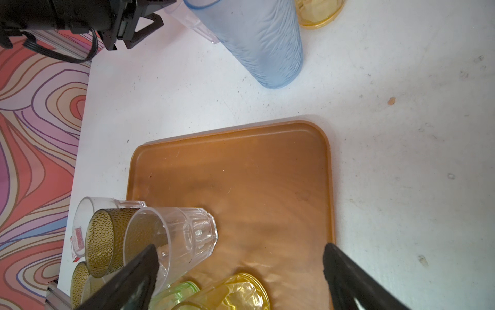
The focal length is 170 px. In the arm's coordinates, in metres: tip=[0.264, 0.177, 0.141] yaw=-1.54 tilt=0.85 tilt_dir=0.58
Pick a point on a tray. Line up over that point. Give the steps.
Tray: pixel (267, 166)
Where the gripper would land: (292, 223)
Error right in the image: about -0.026 m
Error up in the image: about 0.065 m
Image right, in the arm's axes = (cos(yaw), sin(yaw)) = (cos(-1.54), sin(-1.54)) = (0.031, -1.000)
Image up, in the arm's axes = (-sin(yaw), cos(yaw)) = (1.000, 0.031)
Move = error right * image right + error up * image up = -0.026 * (0.031, -1.000) + 0.065 * (1.000, 0.031) = (0.064, 0.028) m
Goal = tip + move = (0.264, 0.177) + (0.064, 0.028) = (0.328, 0.205) m
Distance to move = sqrt(0.064^2 + 0.028^2) = 0.070 m
Lined up before moving (within 0.02 m)? 0.070 >= 0.02, so no
